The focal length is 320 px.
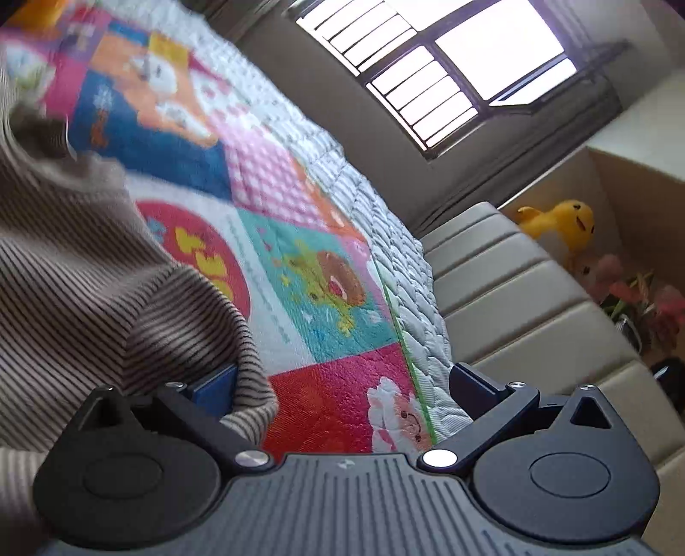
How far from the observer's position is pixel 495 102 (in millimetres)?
1604

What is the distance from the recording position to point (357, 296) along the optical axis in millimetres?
419

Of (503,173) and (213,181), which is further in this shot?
(503,173)

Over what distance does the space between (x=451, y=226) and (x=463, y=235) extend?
129 mm

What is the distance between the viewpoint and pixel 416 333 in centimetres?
53.3

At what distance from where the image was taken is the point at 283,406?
20.5 cm

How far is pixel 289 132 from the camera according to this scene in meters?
0.681

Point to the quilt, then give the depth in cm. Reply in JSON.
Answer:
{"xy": [299, 278], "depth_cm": 33.9}

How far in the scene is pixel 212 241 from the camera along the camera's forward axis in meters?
0.255

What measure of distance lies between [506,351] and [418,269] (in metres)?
0.372

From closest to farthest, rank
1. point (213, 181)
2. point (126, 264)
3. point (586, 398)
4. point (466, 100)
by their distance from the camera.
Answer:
point (586, 398) < point (126, 264) < point (213, 181) < point (466, 100)

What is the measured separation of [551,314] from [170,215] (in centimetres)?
65.2

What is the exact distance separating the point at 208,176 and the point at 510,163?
6.323ft

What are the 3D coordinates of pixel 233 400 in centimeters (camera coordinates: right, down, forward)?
(-4.3, 4.3, 11.3)

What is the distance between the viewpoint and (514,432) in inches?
2.66

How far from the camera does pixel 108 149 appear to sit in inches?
7.45

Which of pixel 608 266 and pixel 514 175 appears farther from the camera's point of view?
pixel 514 175

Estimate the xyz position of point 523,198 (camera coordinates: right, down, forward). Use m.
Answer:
(0.714, -0.366, 1.099)
